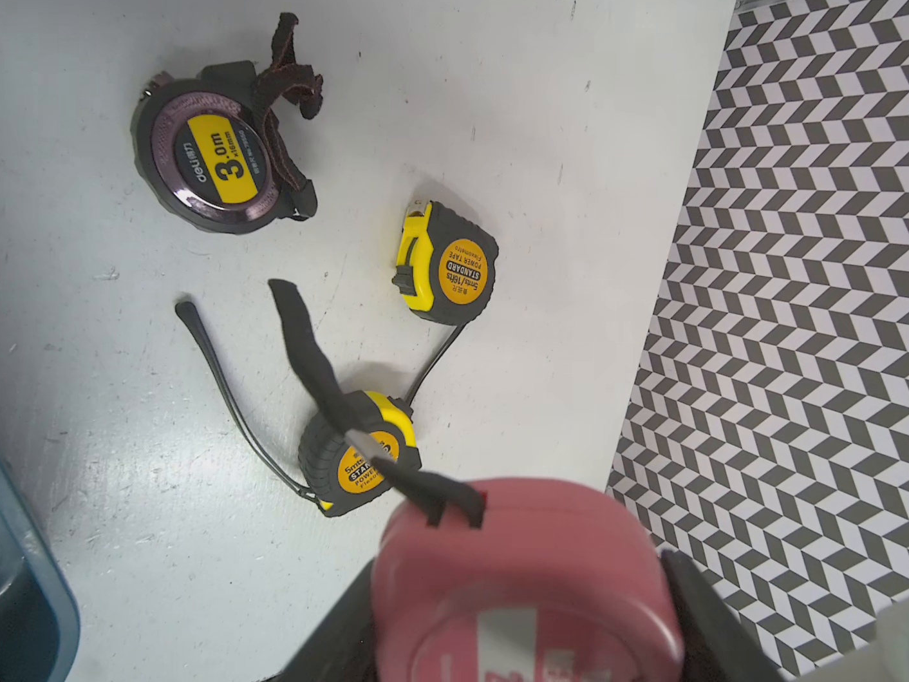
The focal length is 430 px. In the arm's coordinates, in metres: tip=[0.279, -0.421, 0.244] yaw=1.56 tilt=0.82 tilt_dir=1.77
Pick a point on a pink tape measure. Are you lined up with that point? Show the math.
Pink tape measure: at (521, 578)
Where the gripper would land if lowered vertically: (212, 321)
Error right in the picture ≈ -0.013 m (as if seen from straight overhead; perspective puts the point's pixel right of the landing spot)
Error up in the picture ≈ 0.020 m (as if seen from straight overhead; perspective puts the point's pixel below the landing spot)
Picture right, in the arm's axes = (cos(yaw), sin(yaw)) = (cos(1.56), sin(1.56)) = (0.011, 1.000)
Picture up, in the arm's axes = (-sin(yaw), cos(yaw)) = (-1.000, 0.011)
Move = error right × picture right + error up × picture up = -0.013 × (0.011, 1.000) + 0.020 × (-1.000, 0.011) = (-0.020, -0.013) m
New position = tip + move = (0.279, -0.421) + (-0.020, -0.013) = (0.259, -0.434) m
Length of the move = √((-0.020)² + (-0.013)²) = 0.024 m
Lined up (within 0.02 m)? 0.024 ≥ 0.02, so no
